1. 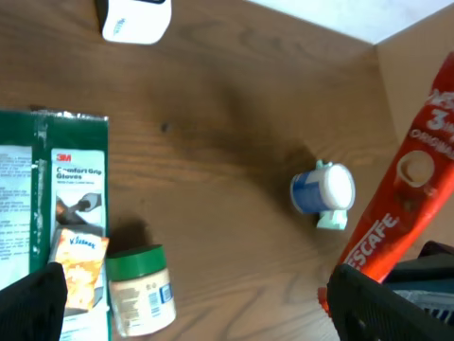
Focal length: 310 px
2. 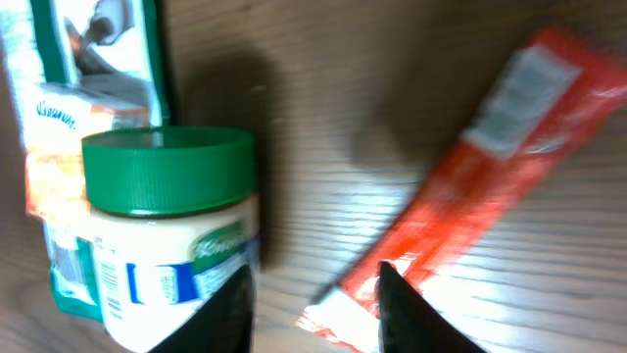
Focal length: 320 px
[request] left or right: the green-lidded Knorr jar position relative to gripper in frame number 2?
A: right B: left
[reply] B
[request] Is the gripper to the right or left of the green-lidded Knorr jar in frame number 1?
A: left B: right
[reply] B
